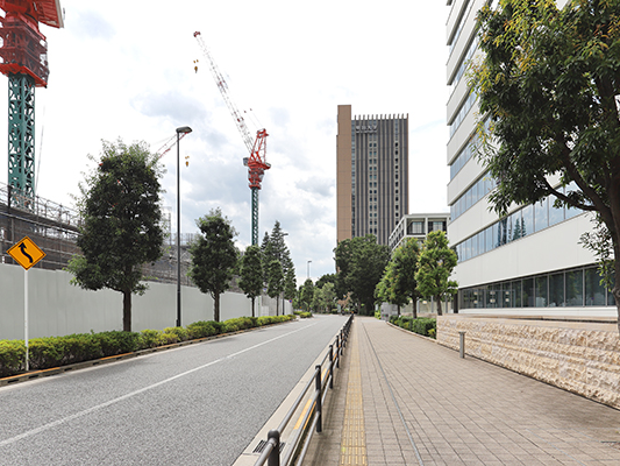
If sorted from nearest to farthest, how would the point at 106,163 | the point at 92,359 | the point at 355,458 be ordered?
the point at 355,458, the point at 92,359, the point at 106,163

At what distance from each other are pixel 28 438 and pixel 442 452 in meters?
5.55

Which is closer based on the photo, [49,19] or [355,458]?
[355,458]

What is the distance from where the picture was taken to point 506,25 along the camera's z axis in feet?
19.7

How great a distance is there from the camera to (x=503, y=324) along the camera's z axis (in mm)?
12943

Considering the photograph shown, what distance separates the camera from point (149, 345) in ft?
59.1

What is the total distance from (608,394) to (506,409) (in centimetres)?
191

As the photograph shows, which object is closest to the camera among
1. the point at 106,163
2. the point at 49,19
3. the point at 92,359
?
the point at 92,359

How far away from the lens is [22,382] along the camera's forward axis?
10.7 meters

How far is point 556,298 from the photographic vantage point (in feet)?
58.5

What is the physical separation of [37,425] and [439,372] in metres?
9.20

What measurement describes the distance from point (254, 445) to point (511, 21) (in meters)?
6.63

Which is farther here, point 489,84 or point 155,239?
point 155,239

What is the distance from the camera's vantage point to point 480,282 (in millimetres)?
27603

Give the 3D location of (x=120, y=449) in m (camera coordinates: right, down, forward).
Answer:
(-2.42, 2.76, 5.57)

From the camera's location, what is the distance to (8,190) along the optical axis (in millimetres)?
16164

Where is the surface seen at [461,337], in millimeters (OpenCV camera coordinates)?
(5265, 3624, 14930)

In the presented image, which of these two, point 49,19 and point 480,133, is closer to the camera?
point 480,133

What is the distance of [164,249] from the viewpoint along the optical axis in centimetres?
1847

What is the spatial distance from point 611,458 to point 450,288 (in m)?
25.1

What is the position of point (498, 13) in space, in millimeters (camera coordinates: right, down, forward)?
(2775, -3224, 6307)

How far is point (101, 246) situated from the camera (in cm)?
1646

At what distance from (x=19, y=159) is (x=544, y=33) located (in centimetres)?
4984
